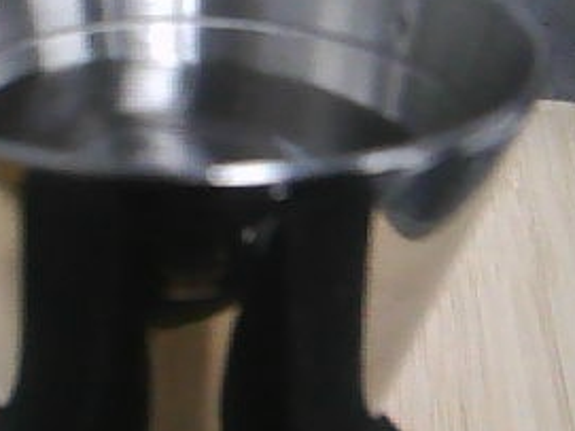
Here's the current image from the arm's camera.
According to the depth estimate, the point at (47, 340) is 0.06 metres from the camera.
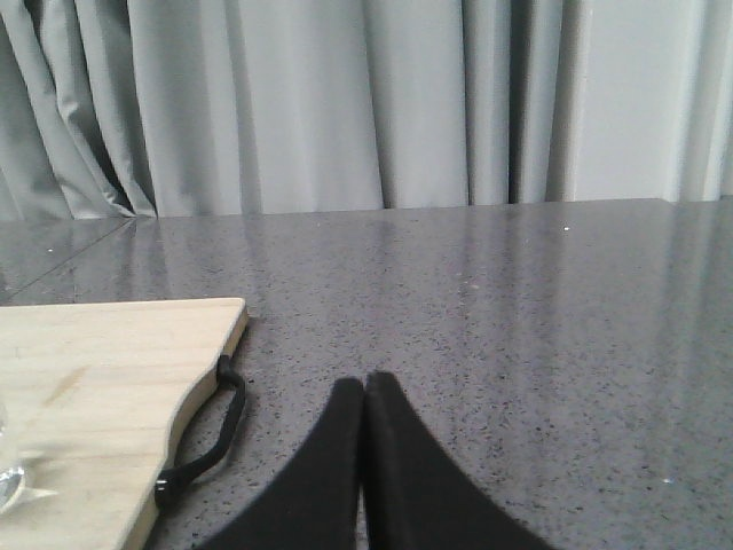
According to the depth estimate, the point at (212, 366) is 0.32 metres from the camera.
